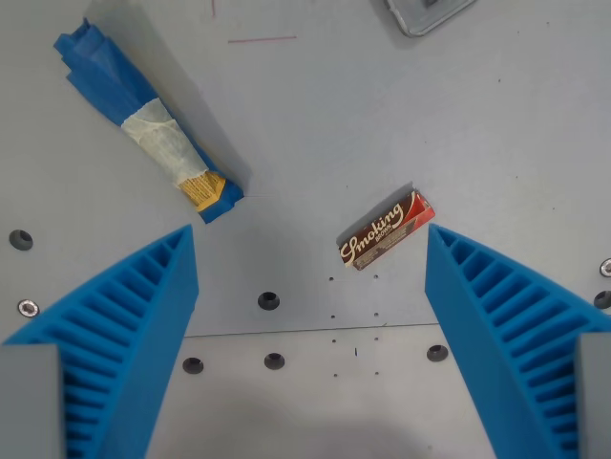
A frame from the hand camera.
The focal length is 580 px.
Operator: Moving the blue bag @ (149, 120) the greatest distance sideways to touch a side border, which border, left or right, would it touch?
Robot: right
Operator: Which way should the wrist camera pan, left or right, to push the blue bag @ (149, 120) out of the image soonest?
Robot: right
